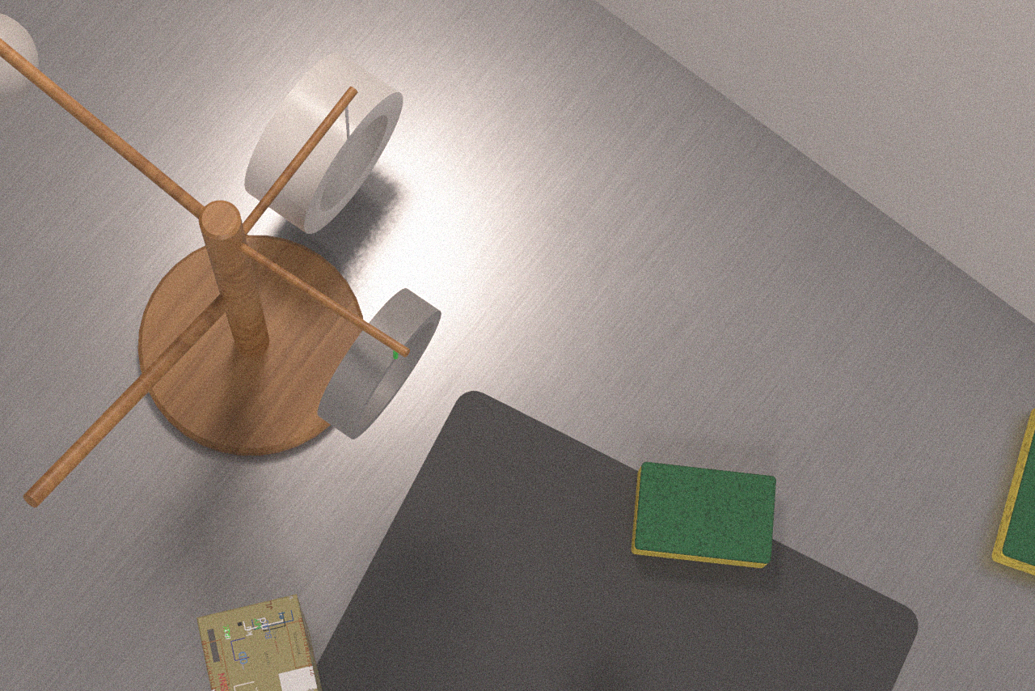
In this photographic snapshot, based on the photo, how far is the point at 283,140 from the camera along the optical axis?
3.967 ft

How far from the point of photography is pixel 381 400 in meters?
1.159

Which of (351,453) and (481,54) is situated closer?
(351,453)

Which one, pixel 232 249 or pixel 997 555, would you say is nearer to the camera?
pixel 232 249

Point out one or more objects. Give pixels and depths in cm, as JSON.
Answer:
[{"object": "sponge", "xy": [703, 515], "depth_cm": 128.6}]

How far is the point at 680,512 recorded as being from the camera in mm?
1285

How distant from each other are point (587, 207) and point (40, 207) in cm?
38.6

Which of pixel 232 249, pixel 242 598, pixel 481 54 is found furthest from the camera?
pixel 481 54

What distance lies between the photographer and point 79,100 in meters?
1.364

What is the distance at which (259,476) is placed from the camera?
130.0 cm

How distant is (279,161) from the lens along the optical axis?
1.214 m

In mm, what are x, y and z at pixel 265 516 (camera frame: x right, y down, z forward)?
(-171, 116, 1293)

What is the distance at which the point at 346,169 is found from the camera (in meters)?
1.297

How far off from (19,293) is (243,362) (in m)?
0.166

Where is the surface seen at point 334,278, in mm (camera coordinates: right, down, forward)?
(-127, -46, 1326)

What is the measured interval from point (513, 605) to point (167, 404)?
271 mm

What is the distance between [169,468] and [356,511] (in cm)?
13.1

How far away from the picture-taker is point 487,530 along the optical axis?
129.9 centimetres
